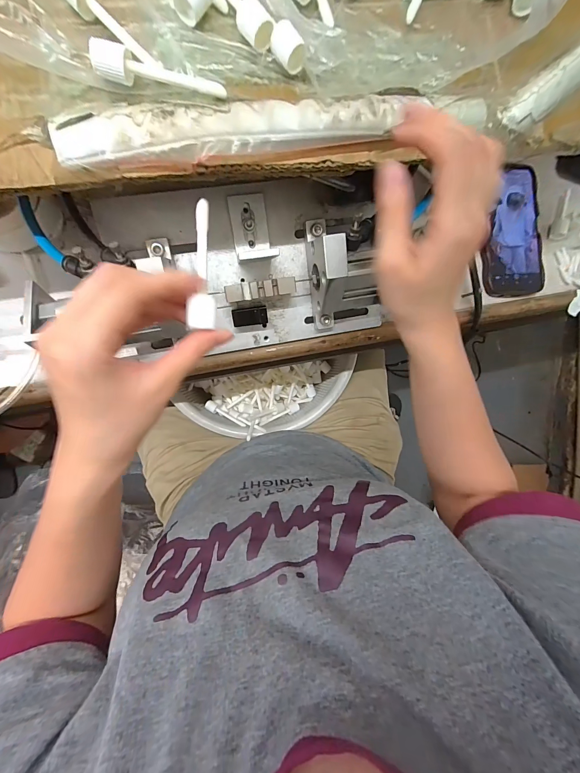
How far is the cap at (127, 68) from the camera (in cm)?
20.0
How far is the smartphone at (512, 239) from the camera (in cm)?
40.1
